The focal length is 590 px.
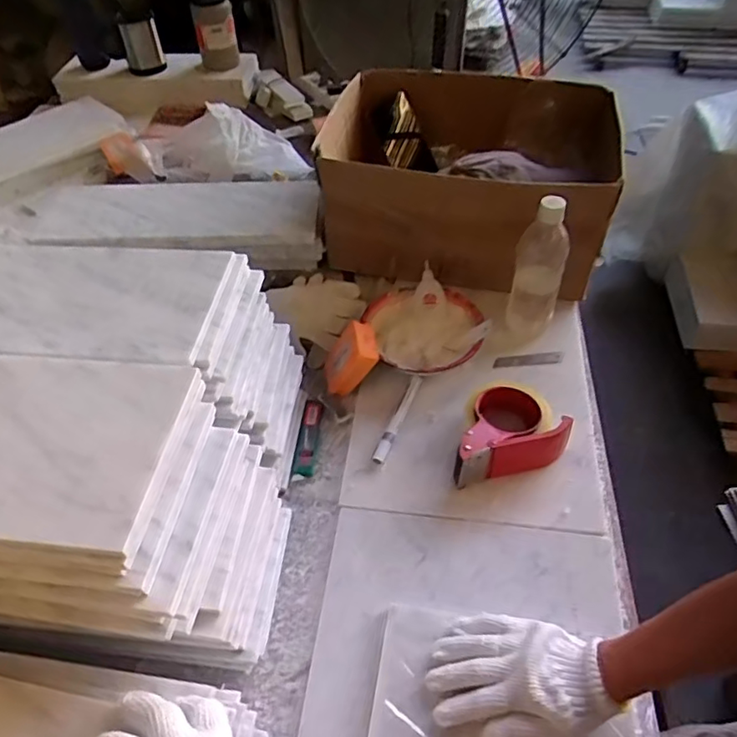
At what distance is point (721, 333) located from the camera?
5.361 feet

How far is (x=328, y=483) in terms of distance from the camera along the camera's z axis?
724mm

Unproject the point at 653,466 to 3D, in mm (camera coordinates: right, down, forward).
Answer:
(745, 256, 1534)

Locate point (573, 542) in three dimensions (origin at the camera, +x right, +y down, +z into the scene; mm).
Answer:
(226, 192, 649)

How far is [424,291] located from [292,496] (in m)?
0.340

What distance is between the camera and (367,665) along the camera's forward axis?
22.60 inches

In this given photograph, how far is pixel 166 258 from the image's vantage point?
60.5 cm

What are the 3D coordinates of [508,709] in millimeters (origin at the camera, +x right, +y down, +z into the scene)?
(124, 301, 520)

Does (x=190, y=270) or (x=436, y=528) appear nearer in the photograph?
(x=190, y=270)

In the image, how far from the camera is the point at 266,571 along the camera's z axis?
58.6 centimetres

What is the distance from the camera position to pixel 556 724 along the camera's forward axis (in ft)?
1.681

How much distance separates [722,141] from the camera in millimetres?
1544

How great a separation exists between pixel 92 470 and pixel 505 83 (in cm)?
84.6

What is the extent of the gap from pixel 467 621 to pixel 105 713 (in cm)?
33.4

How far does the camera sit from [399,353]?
2.606 feet

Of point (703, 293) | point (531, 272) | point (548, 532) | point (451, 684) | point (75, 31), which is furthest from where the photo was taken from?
point (703, 293)

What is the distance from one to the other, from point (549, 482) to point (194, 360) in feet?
1.431

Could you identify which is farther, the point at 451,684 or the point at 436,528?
the point at 436,528

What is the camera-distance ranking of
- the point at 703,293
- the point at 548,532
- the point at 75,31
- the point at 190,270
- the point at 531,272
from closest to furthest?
1. the point at 190,270
2. the point at 548,532
3. the point at 531,272
4. the point at 75,31
5. the point at 703,293

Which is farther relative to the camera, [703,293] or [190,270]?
[703,293]

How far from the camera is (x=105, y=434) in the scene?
42.8 centimetres

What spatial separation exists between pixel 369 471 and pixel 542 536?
0.213 m

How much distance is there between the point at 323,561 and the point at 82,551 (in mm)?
334
